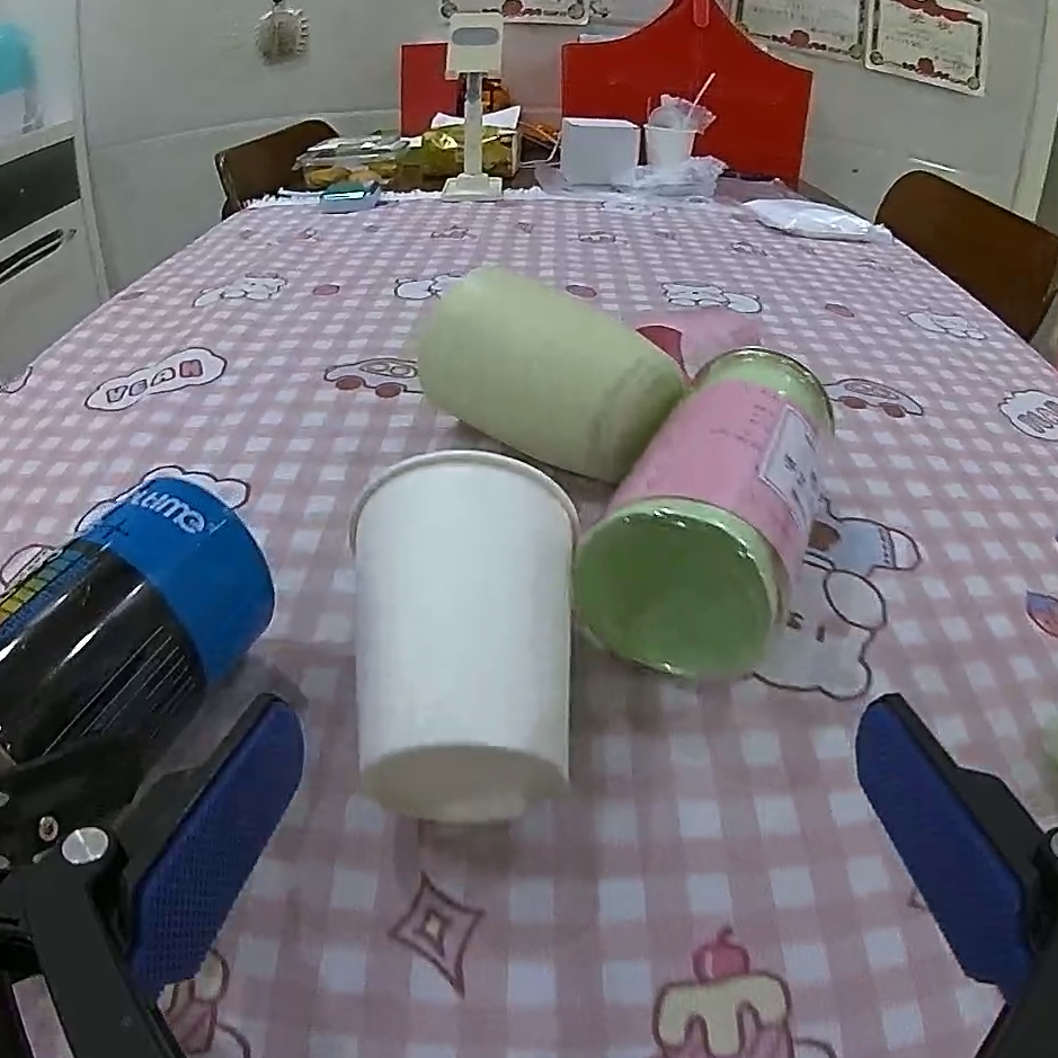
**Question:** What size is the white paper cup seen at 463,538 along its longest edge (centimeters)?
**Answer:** 10.5

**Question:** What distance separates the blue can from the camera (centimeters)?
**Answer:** 14.7

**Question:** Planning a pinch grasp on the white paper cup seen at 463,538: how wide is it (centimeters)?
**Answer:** 5.8

